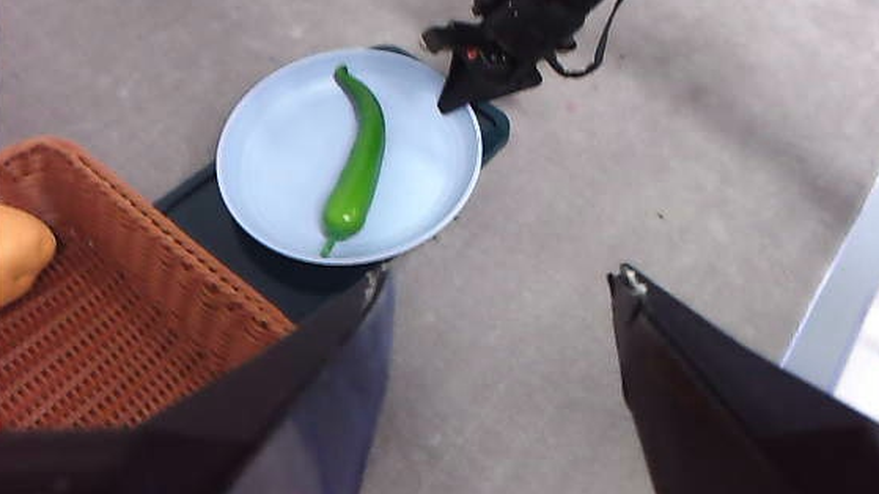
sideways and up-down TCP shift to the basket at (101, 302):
Left by 27.0 cm / down by 19.4 cm.
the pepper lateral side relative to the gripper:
Left.
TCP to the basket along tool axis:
29.8 cm.
